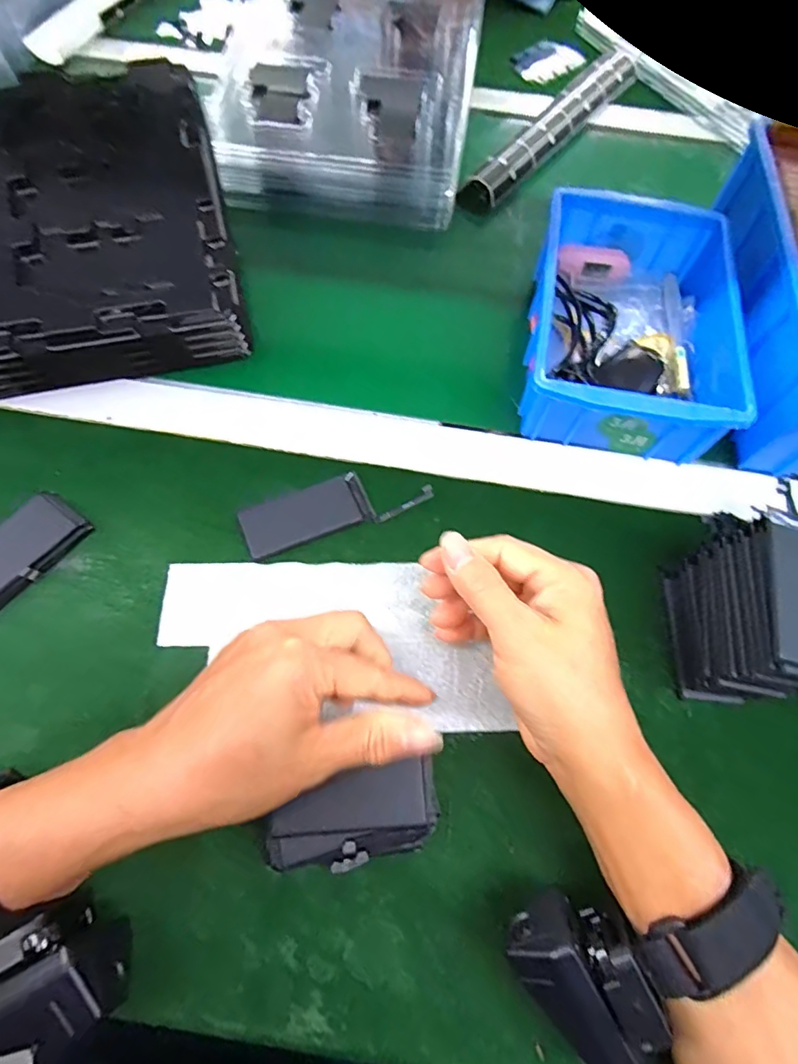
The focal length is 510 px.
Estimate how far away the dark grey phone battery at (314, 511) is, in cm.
32.9
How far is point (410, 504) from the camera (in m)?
0.332
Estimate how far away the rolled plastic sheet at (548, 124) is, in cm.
51.7
